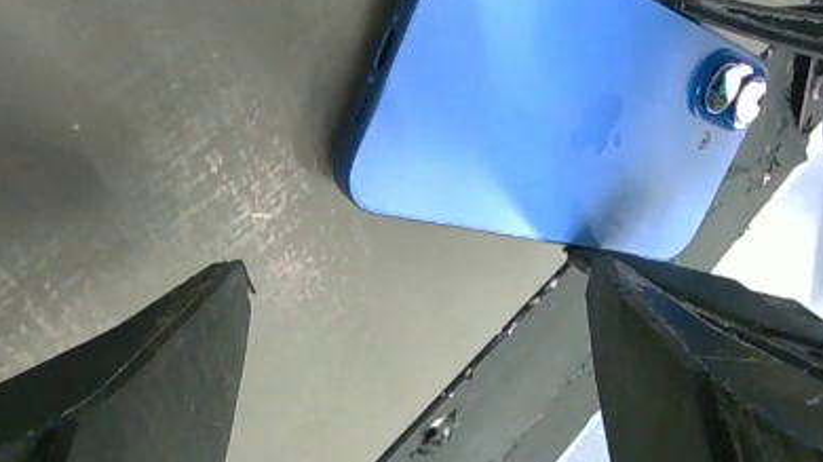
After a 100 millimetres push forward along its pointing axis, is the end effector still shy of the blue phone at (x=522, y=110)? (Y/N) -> N
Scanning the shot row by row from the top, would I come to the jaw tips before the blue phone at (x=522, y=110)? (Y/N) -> N.
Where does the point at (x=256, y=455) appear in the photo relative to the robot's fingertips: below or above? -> In the photo, the point at (x=256, y=455) is below the robot's fingertips.
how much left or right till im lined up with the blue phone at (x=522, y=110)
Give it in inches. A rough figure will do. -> Around 1 inch right.
